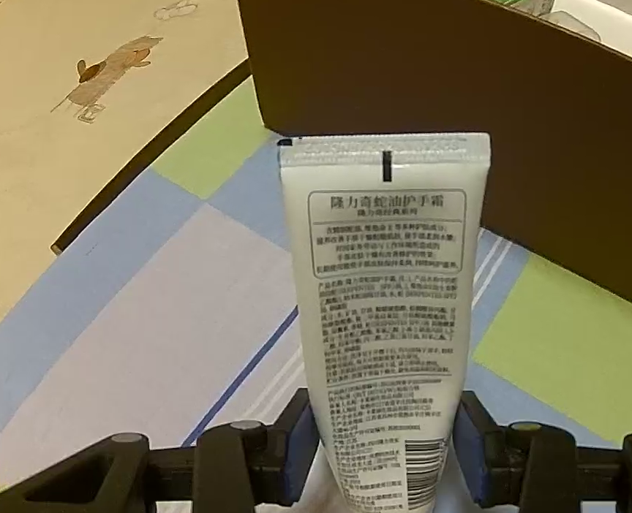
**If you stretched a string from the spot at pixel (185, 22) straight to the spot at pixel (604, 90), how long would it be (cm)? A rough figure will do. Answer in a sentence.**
The vector from the spot at pixel (185, 22) to the spot at pixel (604, 90) has a length of 83 cm.

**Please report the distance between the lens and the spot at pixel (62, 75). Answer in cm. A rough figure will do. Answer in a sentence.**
The range from the camera to the spot at pixel (62, 75) is 81 cm.

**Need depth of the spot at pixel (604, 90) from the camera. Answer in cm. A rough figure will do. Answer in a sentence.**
Looking through the camera, the spot at pixel (604, 90) is about 15 cm away.

